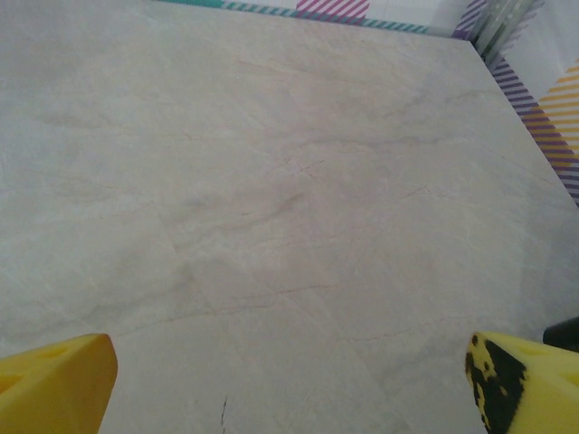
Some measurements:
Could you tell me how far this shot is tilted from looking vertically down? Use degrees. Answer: 36
